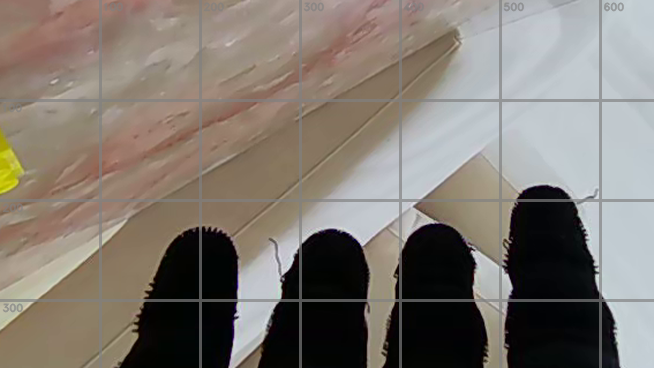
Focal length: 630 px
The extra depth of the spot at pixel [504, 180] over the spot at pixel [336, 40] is 0.20 metres.
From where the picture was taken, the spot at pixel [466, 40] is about 0.64 metres away.
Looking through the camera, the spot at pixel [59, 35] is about 0.22 metres away.
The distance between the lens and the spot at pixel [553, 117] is 0.64 metres.
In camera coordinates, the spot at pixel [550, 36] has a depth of 0.66 metres.
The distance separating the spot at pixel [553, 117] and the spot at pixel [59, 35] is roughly 0.53 metres.
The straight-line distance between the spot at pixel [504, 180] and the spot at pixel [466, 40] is 0.15 metres.
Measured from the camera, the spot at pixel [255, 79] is 0.39 metres away.
